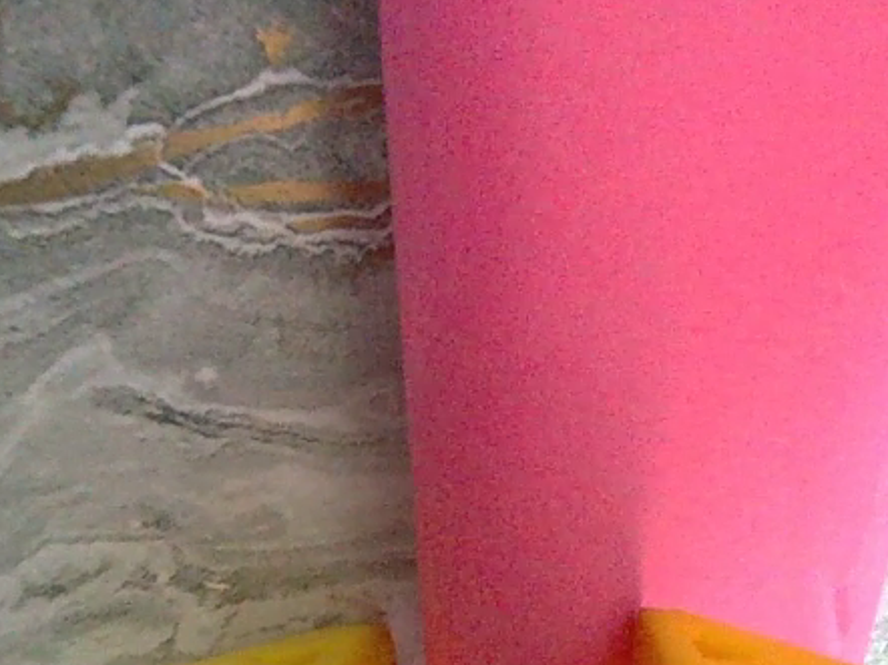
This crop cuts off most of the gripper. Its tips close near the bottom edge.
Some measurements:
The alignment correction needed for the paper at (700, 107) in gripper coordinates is 2.0 cm right and 6.0 cm up.
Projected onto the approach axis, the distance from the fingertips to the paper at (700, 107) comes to 1.4 cm.
